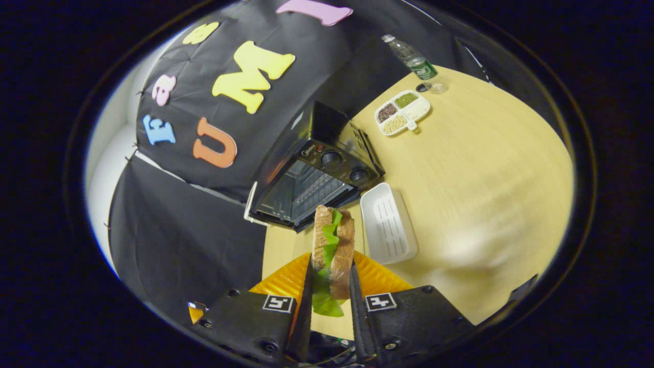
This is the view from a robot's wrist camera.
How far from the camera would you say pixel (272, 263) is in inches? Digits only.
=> 25.9
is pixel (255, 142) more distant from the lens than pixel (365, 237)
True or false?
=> true
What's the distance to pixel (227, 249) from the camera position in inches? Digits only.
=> 40.2
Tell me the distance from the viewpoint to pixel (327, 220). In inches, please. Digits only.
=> 4.8
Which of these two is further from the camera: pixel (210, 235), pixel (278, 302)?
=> pixel (210, 235)
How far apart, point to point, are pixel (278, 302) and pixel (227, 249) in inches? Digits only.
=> 52.0
